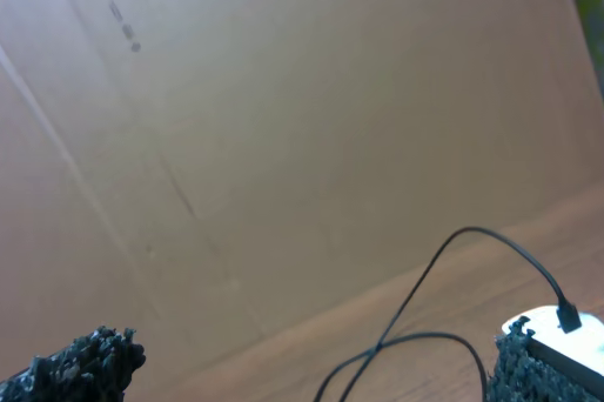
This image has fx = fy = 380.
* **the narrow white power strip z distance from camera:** 11.2 inches
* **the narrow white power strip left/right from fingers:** right 8.0 inches
